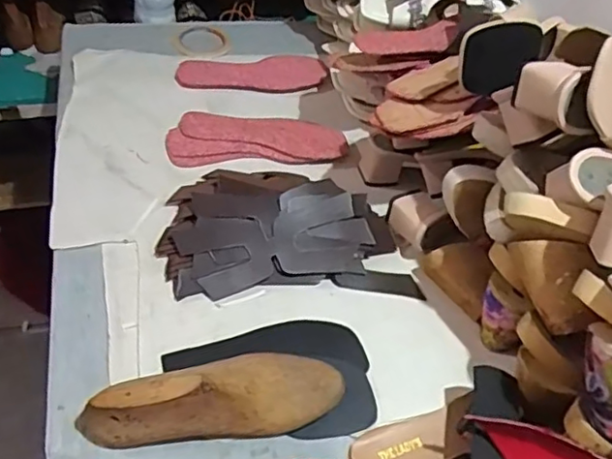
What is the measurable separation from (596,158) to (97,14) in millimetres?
1068

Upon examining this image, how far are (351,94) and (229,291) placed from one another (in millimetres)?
409

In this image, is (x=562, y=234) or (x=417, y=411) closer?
(x=562, y=234)

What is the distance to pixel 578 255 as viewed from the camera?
0.549 meters

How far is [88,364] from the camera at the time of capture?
62.1cm

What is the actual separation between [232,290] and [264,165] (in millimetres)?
226

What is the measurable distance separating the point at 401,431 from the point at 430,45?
479 mm

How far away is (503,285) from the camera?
64.2 centimetres

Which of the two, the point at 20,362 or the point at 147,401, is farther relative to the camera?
the point at 20,362

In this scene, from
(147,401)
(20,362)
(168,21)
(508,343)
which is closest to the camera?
(147,401)

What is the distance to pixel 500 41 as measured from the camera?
63.2 cm

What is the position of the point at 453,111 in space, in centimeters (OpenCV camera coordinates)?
(17.2, -13.8, 70.6)

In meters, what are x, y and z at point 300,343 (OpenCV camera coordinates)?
(-0.006, 0.123, 0.674)

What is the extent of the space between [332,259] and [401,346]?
0.127m

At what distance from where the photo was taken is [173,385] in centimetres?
54.2

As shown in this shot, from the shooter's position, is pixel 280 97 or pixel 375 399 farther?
pixel 280 97

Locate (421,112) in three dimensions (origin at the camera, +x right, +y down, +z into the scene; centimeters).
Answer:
(13.4, -13.6, 70.2)

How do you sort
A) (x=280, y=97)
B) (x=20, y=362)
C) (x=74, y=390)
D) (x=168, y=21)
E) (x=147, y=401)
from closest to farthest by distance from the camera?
(x=147, y=401) < (x=74, y=390) < (x=280, y=97) < (x=168, y=21) < (x=20, y=362)

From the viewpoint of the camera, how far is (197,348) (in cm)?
65.8

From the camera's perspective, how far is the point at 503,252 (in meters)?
0.633

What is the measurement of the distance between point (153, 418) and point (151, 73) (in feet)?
2.020

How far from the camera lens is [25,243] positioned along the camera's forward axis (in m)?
1.640

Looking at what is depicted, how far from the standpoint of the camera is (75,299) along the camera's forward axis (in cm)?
67.3
